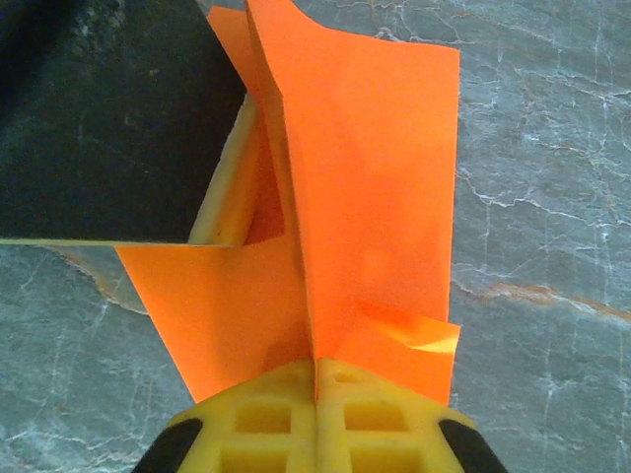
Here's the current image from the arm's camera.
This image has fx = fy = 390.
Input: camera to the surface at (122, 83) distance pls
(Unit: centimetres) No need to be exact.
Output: Depth: 6 centimetres.
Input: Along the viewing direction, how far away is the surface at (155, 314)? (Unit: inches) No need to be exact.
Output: 4 inches or so.
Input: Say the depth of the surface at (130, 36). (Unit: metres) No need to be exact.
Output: The depth is 0.06 metres.
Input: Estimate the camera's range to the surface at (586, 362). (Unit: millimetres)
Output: Around 108 millimetres.
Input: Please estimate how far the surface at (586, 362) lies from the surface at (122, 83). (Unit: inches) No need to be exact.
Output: I get 5 inches.
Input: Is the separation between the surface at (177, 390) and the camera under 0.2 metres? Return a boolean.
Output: True
